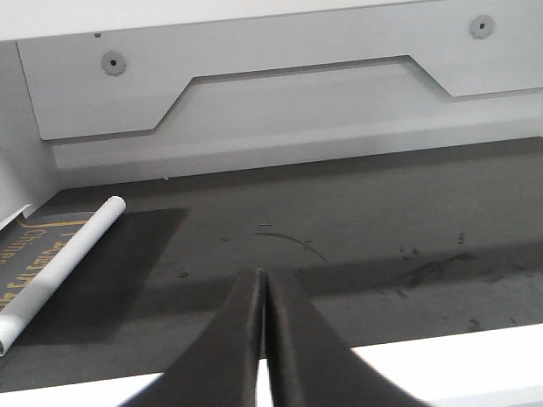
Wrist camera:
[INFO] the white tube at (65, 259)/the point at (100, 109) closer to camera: the white tube at (65, 259)
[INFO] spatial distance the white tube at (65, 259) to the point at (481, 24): 977 millimeters
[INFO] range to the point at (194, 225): 745 millimeters
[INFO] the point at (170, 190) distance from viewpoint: 947 millimeters
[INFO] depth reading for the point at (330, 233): 668 millimeters
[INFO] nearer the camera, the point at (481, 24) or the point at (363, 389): the point at (363, 389)
